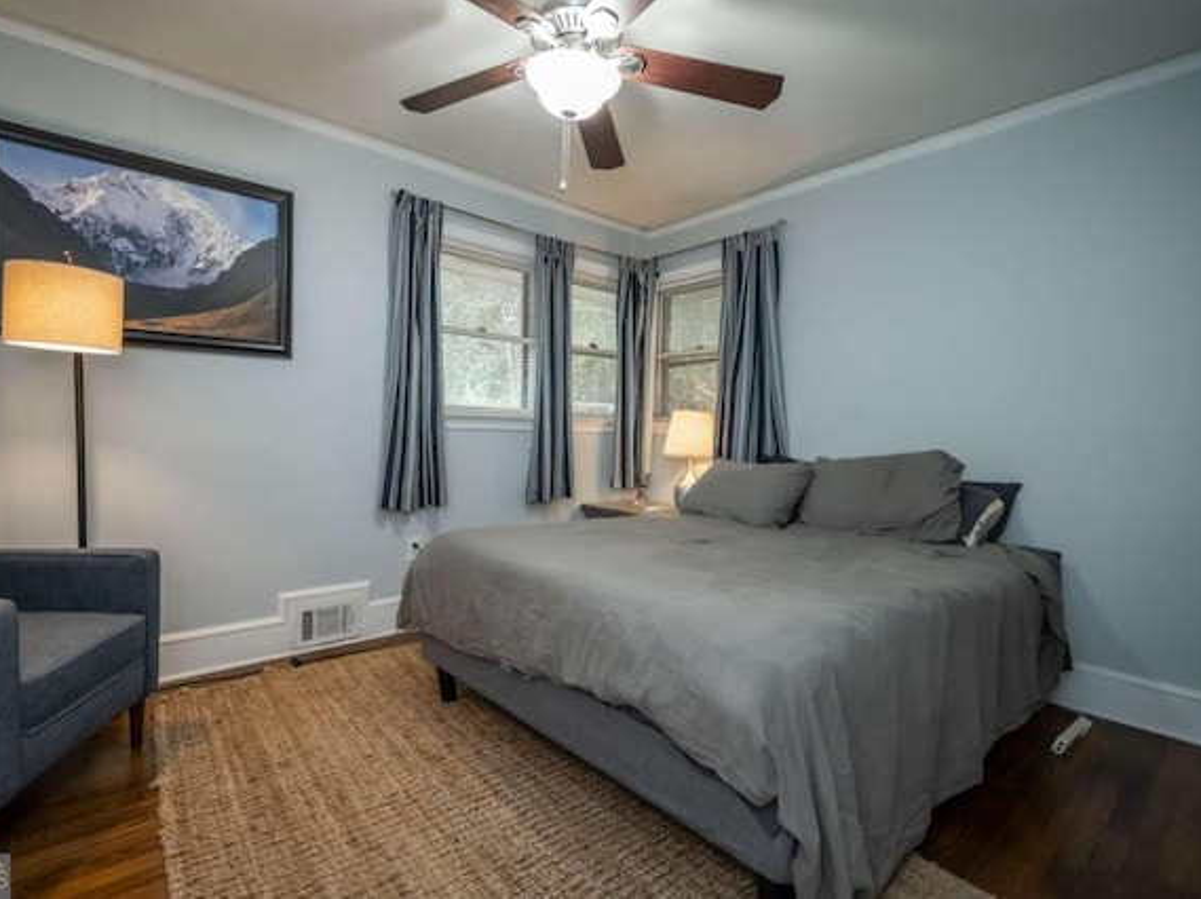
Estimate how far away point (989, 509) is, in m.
2.477
